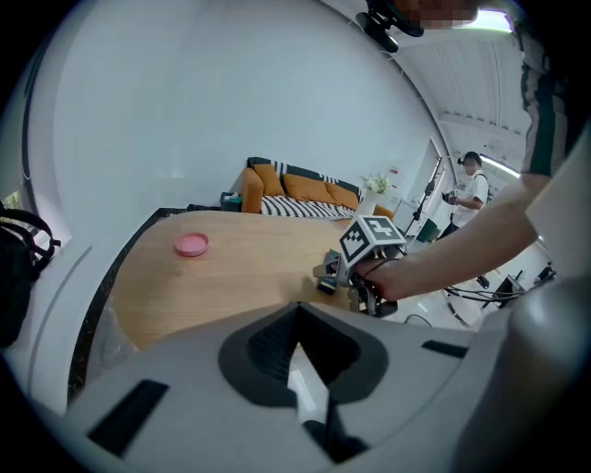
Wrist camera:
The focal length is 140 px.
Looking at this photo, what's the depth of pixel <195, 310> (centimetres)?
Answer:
18.9
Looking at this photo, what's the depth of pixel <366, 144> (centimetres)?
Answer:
151.3
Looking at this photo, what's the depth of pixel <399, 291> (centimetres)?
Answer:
15.6
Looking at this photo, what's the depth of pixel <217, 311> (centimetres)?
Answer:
20.3
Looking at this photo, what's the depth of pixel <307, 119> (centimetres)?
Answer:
114.6
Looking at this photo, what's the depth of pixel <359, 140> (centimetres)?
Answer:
145.8
